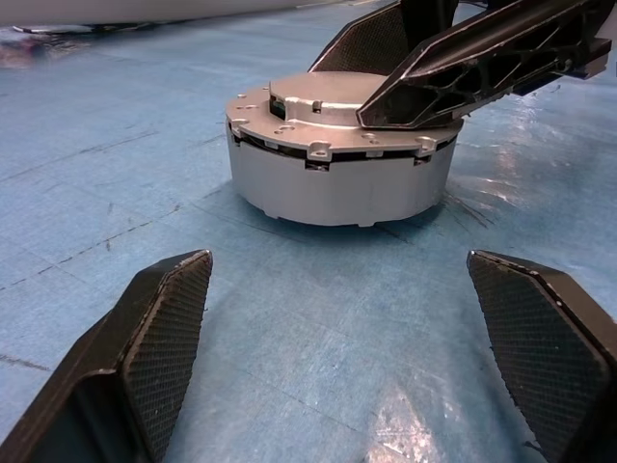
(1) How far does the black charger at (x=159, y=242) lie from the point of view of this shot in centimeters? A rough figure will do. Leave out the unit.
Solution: black charger not visible
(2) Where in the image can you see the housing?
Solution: (x=336, y=178)
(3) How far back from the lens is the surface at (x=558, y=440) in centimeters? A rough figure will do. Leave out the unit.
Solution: 7
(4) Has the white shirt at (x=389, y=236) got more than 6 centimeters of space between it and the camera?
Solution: not in the image
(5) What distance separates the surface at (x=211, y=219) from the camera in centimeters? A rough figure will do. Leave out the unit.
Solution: 16
